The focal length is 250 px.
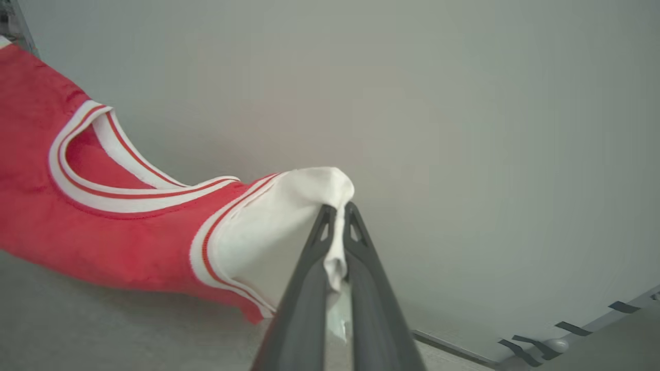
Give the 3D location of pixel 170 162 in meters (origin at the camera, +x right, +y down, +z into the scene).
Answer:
(-0.306, -0.044, 0.486)

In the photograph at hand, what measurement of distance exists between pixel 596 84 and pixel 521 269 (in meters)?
0.282

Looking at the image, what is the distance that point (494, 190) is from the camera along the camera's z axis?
330mm

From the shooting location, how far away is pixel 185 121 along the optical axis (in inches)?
16.61

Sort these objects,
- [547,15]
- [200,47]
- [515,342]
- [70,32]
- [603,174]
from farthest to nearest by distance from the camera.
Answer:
[515,342] > [70,32] > [200,47] > [603,174] > [547,15]

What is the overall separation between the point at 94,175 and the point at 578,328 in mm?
729

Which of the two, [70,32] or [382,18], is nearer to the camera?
[382,18]

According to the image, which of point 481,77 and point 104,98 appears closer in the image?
point 481,77

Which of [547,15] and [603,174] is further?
[603,174]

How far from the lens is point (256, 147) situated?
1.334 feet

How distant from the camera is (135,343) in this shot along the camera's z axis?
220mm

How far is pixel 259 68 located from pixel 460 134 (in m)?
0.268

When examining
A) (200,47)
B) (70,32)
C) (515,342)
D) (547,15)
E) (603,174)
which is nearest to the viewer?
(547,15)

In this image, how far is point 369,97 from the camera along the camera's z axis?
31.0cm

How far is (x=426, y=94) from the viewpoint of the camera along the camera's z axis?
0.950ft

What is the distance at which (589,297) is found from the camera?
381mm

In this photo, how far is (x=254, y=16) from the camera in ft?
0.974

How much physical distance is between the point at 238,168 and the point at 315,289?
0.409 metres

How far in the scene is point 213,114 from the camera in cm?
39.7

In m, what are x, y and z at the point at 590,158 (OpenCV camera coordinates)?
(0.297, -0.030, 0.274)

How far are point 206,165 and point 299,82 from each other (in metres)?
0.249

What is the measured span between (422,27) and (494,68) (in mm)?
86

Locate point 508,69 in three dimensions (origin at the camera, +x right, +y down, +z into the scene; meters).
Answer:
(0.184, -0.118, 0.253)
